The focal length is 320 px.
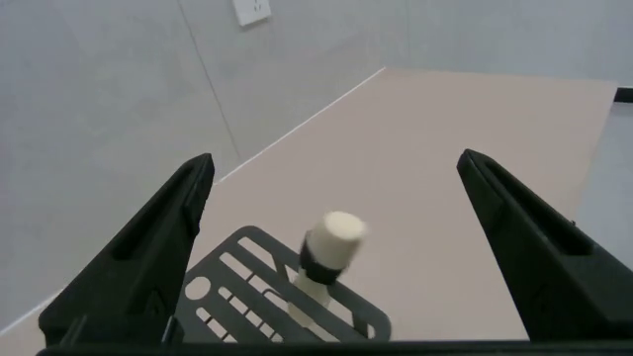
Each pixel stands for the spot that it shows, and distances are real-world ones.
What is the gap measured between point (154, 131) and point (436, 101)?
2.105ft

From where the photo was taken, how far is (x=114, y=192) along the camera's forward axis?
0.542m

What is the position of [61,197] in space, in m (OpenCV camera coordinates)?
(-0.383, 0.020, 0.489)

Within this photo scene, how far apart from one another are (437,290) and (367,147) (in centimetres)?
36.5

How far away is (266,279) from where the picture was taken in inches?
8.10

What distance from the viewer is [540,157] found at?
1.814 feet

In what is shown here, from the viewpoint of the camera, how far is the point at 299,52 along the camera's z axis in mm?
748

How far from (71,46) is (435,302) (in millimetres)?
587

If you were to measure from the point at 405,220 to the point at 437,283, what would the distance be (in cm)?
12.0

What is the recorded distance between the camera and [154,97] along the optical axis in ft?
1.792

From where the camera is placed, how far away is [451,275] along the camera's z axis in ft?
1.335

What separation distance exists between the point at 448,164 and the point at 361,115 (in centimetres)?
30.7

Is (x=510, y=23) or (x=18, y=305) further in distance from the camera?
(x=510, y=23)

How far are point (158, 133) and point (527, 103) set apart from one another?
76.5 cm

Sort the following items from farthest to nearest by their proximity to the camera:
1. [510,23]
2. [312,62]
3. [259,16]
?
[510,23]
[312,62]
[259,16]

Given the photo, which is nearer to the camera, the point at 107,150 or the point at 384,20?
the point at 107,150

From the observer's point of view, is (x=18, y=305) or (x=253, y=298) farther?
(x=18, y=305)

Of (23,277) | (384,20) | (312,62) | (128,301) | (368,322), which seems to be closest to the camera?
(128,301)

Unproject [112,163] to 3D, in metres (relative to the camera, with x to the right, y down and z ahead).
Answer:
(-0.330, -0.034, 0.527)

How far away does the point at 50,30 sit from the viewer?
42.7cm

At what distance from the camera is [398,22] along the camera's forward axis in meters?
1.030

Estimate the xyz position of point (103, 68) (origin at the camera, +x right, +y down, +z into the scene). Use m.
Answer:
(-0.315, -0.173, 0.481)

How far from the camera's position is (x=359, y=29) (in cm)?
89.3
